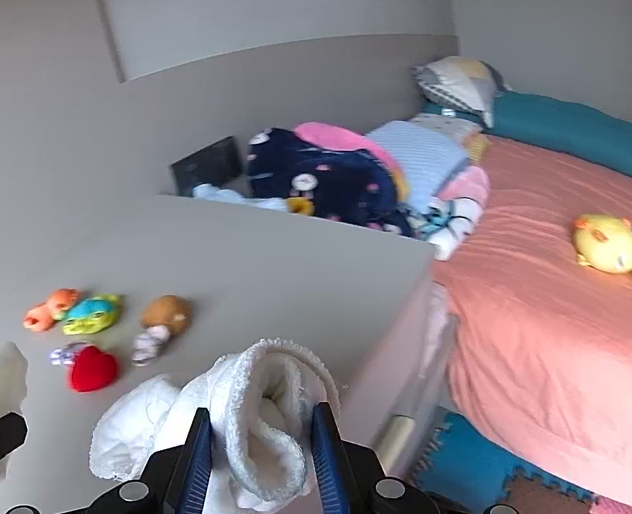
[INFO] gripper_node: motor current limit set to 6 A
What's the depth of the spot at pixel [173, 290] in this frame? 38.9 centimeters
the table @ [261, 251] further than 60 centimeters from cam No
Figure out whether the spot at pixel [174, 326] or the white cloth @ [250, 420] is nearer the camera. The white cloth @ [250, 420]
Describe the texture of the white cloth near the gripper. Fluffy, like terry towelling.
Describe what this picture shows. A gripper is at a crumpled white cloth on a grey surface with a few small toys, beside a bed with pink bedding and a pile of fabrics and pillows.
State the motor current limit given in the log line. The motor current limit is 6 A.
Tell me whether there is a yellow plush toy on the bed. Yes, there is.
